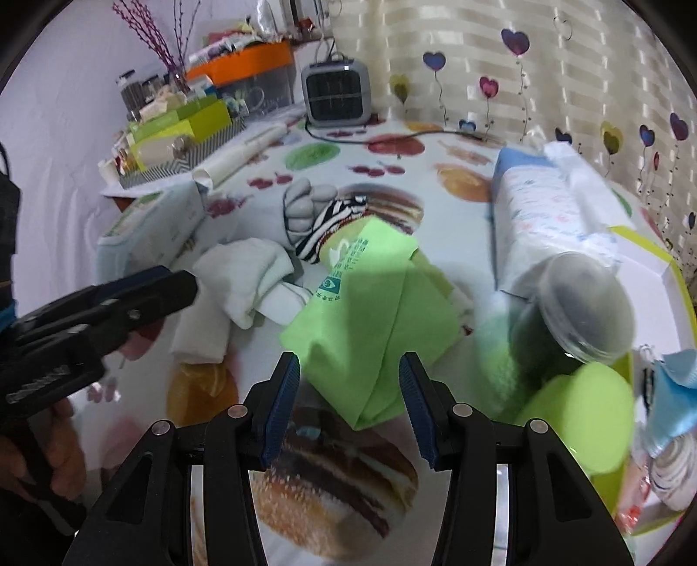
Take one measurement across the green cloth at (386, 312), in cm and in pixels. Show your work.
Physical size ≈ 9.5 cm
Edge pixels: (324, 396), (426, 260)
Apparent size = √((426 − 324)² + (396 − 260)²) = 170 px
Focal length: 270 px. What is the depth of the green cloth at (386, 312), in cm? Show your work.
Depth = focal length × physical size ÷ apparent size = 270 × 9.5 ÷ 170 = 15.1 cm
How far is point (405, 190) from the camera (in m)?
0.265
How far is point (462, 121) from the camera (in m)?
0.442
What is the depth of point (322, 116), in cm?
40.7
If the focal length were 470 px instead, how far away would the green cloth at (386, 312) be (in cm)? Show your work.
Depth = focal length × physical size ÷ apparent size = 470 × 9.5 ÷ 170 = 26.3 cm
